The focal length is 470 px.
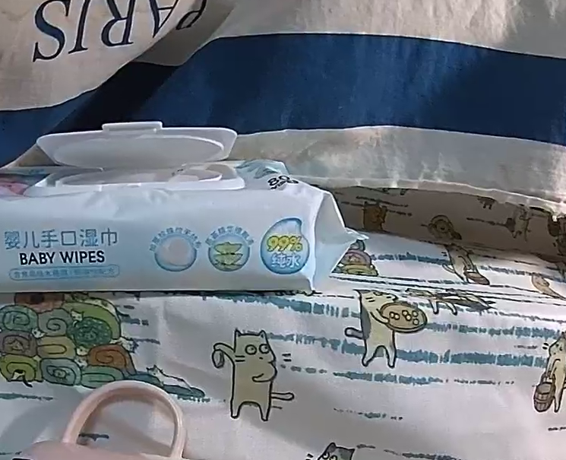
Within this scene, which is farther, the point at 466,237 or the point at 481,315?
the point at 466,237

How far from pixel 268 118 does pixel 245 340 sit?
139 millimetres

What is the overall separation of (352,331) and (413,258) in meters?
0.126

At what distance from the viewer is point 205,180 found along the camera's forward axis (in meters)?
0.227

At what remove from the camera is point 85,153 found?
23.0cm

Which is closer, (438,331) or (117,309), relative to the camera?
(117,309)

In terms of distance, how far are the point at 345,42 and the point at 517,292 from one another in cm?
20.7

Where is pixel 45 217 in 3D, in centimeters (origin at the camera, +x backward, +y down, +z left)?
(-18.6, -0.9, 10.2)

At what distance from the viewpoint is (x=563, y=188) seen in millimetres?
282

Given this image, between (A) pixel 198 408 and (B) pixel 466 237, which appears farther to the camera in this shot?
(B) pixel 466 237

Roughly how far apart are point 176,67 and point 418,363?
0.763 feet

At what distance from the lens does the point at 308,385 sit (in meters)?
0.224

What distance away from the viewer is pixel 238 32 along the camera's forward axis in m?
0.268

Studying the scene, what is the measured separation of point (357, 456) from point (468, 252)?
19.2cm

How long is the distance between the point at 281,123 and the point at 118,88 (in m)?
0.109

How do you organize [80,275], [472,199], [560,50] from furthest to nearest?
[472,199], [560,50], [80,275]

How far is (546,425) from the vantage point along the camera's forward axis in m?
0.253

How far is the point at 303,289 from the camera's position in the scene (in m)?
0.228

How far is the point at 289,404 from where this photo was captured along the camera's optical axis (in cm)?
22.7

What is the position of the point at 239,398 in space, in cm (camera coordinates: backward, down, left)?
(-22.7, 8.5, 2.2)

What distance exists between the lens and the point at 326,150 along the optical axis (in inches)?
12.43

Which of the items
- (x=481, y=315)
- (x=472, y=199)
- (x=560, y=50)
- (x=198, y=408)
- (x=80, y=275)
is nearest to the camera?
(x=80, y=275)

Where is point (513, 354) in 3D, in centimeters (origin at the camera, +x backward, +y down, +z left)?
(-24.7, 6.7, -13.9)
